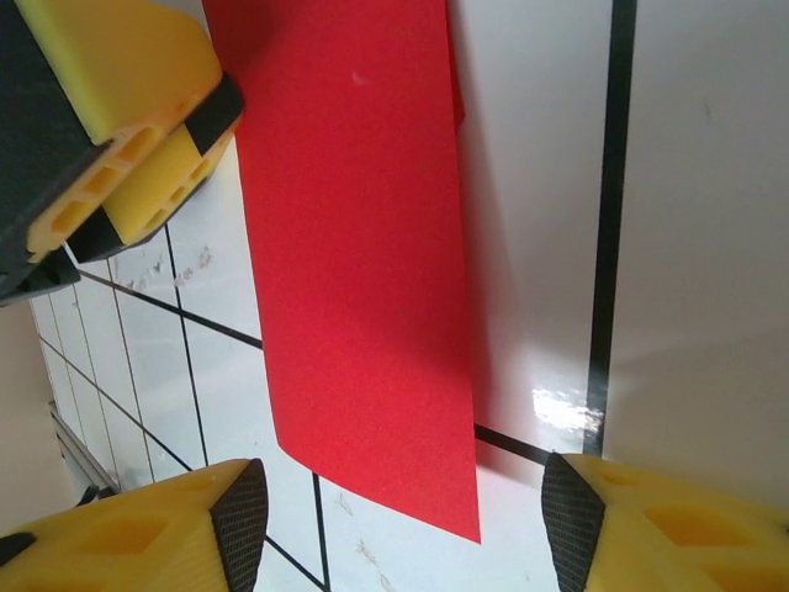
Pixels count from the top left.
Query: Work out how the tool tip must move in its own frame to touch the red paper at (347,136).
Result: left: 0.6 inches, up: 2.1 inches, forward: 2.5 inches
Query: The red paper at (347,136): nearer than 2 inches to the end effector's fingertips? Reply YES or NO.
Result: NO
